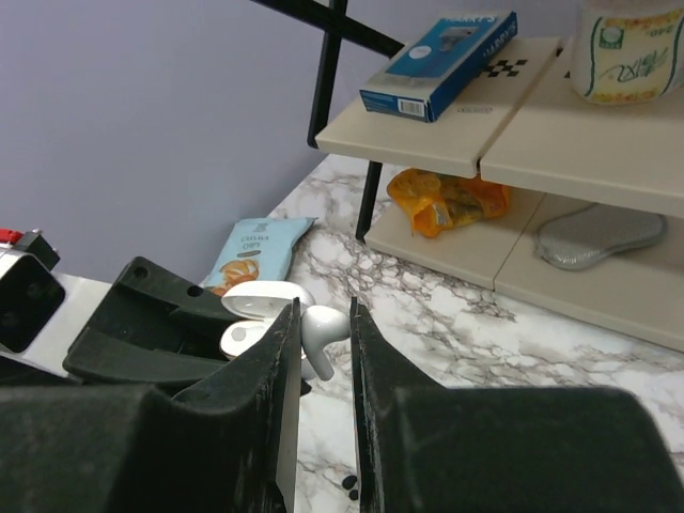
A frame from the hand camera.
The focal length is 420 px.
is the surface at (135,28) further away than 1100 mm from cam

no

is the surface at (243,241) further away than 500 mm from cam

yes

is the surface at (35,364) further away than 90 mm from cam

yes

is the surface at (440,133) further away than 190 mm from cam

yes

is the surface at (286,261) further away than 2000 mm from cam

no

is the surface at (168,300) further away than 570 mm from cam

no

